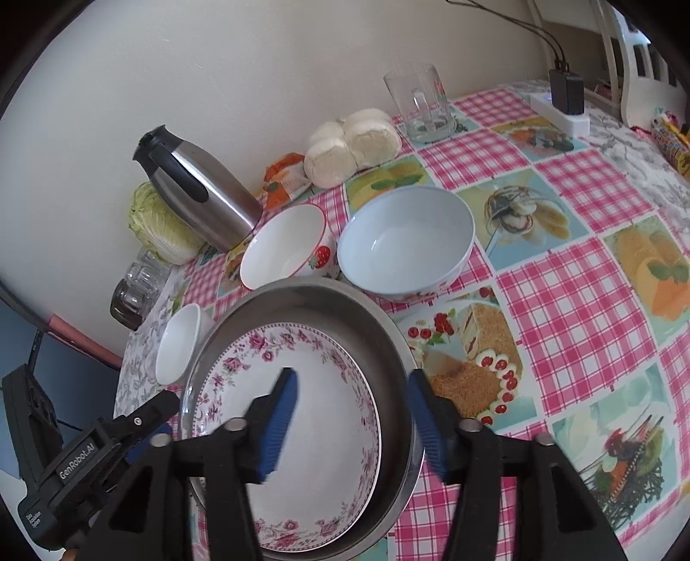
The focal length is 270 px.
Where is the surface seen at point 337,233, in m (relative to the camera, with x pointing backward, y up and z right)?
(-0.324, 0.089, -0.016)

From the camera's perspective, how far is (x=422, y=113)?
288mm

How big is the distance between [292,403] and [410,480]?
77 mm

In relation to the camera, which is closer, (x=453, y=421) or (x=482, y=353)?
(x=453, y=421)

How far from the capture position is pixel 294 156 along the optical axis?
1.456 feet

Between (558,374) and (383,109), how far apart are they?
55.9 cm

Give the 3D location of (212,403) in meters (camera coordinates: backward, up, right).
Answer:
(-0.214, -0.094, -0.130)

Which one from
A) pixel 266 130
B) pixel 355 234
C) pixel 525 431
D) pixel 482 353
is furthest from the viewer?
pixel 266 130

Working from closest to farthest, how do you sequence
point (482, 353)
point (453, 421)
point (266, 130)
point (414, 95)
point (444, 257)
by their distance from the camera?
point (453, 421), point (482, 353), point (444, 257), point (414, 95), point (266, 130)

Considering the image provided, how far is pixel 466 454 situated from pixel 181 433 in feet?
0.841

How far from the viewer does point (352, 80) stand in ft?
1.276

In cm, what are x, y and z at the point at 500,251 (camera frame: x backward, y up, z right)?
(-21.0, 4.8, 13.7)

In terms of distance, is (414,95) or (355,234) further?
(414,95)

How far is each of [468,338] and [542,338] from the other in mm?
62

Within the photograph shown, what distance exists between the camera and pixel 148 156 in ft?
0.937

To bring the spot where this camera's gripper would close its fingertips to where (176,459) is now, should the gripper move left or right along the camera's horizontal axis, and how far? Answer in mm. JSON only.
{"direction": "left", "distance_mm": 57}

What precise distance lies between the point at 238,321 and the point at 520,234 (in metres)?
0.284

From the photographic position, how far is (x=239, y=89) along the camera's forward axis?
36.7cm

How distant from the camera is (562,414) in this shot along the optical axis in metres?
0.127

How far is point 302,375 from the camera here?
0.210m

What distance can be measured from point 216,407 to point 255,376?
0.052 meters

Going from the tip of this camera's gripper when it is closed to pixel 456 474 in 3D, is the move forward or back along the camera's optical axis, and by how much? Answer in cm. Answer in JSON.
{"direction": "back", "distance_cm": 6.7}

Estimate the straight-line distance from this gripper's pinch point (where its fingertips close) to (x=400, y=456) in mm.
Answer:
58

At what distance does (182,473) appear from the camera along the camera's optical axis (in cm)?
6.1

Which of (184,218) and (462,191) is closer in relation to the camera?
(462,191)

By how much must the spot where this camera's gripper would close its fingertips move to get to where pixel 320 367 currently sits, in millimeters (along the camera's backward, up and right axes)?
(-69, -11, -24)

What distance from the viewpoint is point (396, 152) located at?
338mm
